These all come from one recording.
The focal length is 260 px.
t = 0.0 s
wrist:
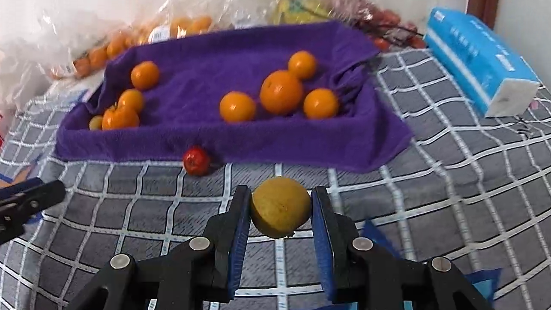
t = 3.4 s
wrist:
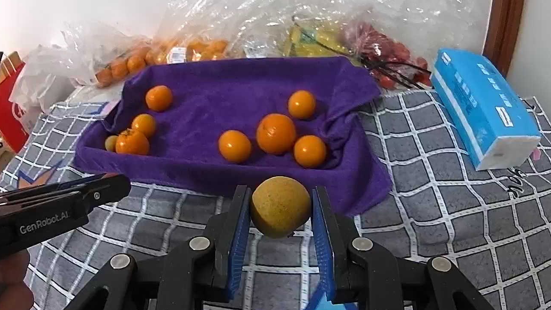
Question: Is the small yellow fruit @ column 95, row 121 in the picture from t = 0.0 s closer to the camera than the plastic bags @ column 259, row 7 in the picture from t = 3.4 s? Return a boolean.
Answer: True

